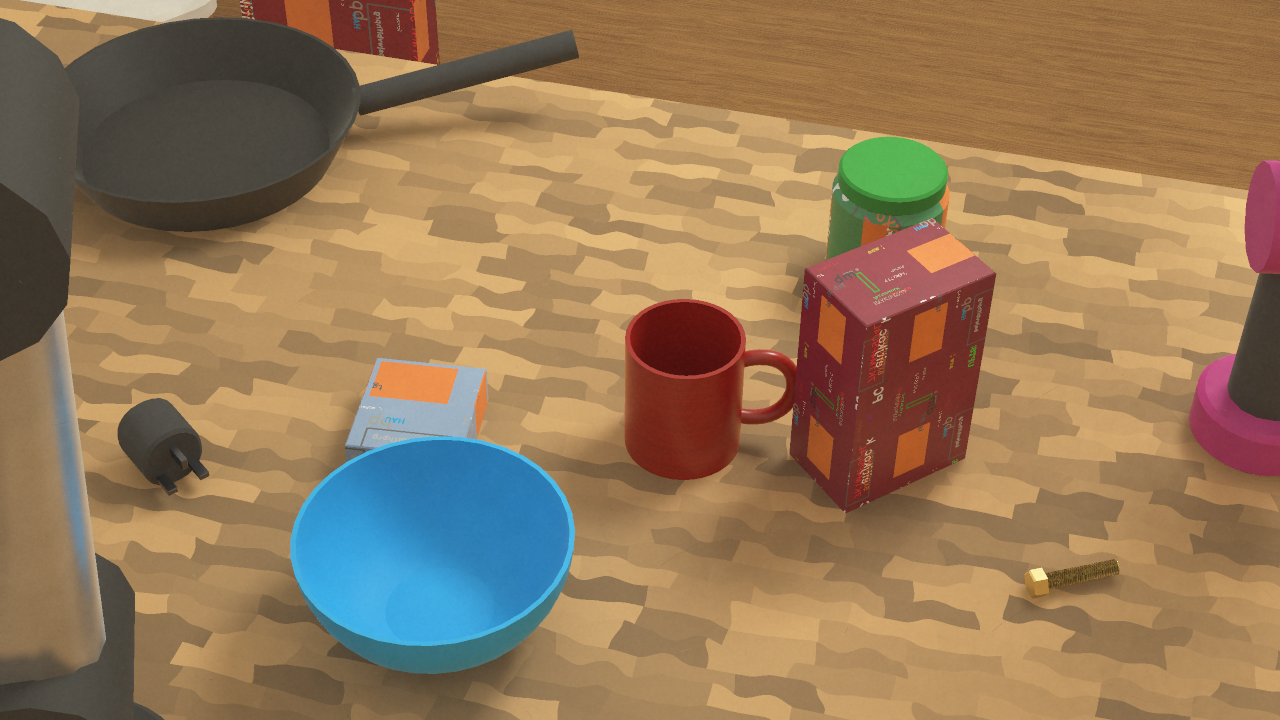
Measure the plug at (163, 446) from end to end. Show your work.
Real span ≈ 4.1 cm
Edges: (138, 468), (190, 425)
Span in pixels = √((190 − 138)² + (468 − 425)²) = 67 px
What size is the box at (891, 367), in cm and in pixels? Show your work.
Real span ≈ 17.0 cm
Edges: (881, 496), (903, 230)
Span in pixels = √((903 − 881)² + (496 − 230)²) = 267 px
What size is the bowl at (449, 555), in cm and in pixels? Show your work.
Real span ≈ 15.9 cm
Edges: (291, 555), (572, 555)
Span in pixels = 572 − 291 = 281 px
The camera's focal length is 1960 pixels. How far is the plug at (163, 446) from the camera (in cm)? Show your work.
Distance = focal length × real span / span in pixels = 1960 × 4.1 / 67 = 119.9 cm
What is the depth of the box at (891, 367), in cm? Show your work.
Distance = focal length × real span / span in pixels = 1960 × 17.0 / 267 = 124.8 cm
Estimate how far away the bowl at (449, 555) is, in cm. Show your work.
Distance = focal length × real span / span in pixels = 1960 × 15.9 / 281 = 110.9 cm
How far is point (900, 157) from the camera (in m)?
1.331
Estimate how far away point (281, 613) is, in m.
1.152
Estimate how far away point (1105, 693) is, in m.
1.113
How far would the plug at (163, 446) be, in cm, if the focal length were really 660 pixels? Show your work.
Distance = focal length × real span / span in pixels = 660 × 4.1 / 67 = 40.4 cm
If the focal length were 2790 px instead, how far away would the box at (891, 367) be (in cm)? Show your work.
Distance = focal length × real span / span in pixels = 2790 × 17.0 / 267 = 177.6 cm
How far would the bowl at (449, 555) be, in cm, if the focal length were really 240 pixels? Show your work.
Distance = focal length × real span / span in pixels = 240 × 15.9 / 281 = 13.6 cm
